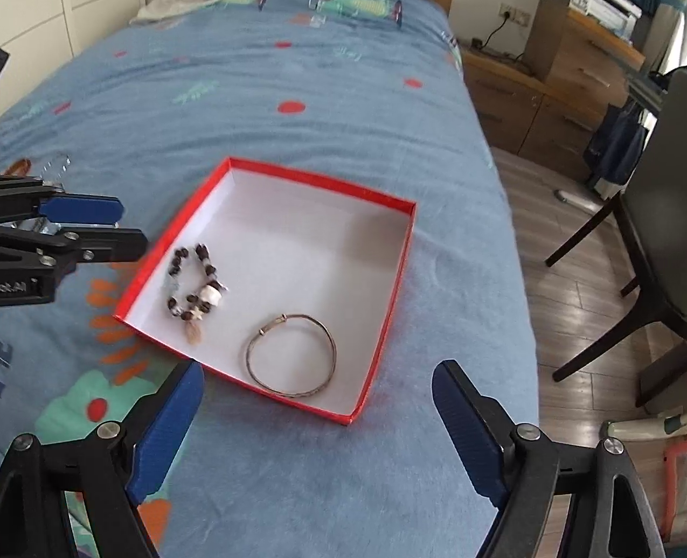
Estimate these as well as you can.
Quick one: depth of pixel [304, 544]? (Unit: cm)
=> ~16.7cm
What's the spatial distance between pixel [394, 242] and pixel [400, 277]? (Unit: cm)
=> ~7.2cm
Which has the larger depth value, pixel [335, 117] or pixel [226, 314]?
=> pixel [335, 117]
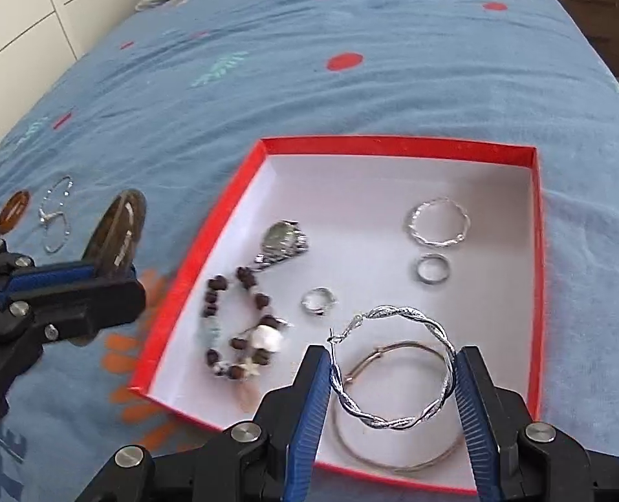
Quick one: depth of pixel [559, 313]? (Unit: cm)
=> ~18.5cm
What's the spatial distance between pixel [340, 95] and pixel [347, 459]? (Unit: cm)
=> ~33.2cm
Which has the larger depth value, pixel [89, 274] or pixel [398, 415]?
=> pixel [398, 415]
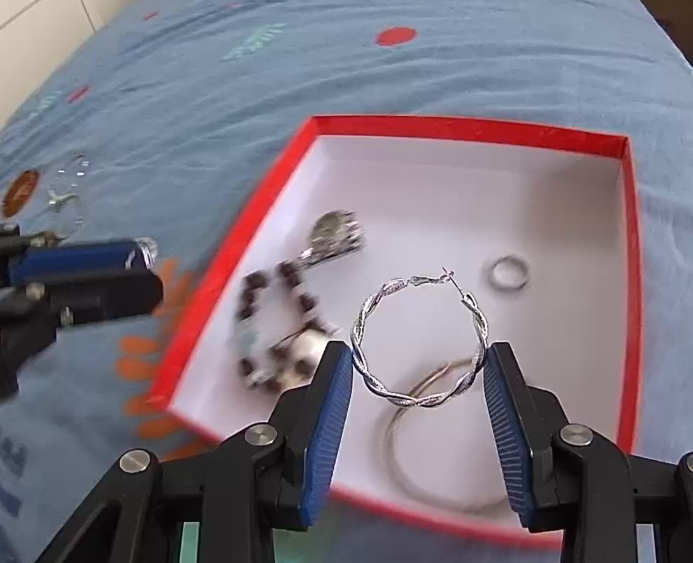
Quick one: depth of pixel [293, 206]? (Unit: cm)
=> ~27.5cm
What's the spatial distance between pixel [602, 81] and pixel [407, 56]? (Unit: cm)
=> ~18.2cm
Which has the larger depth value, pixel [602, 81] or pixel [244, 398]?
=> pixel [602, 81]
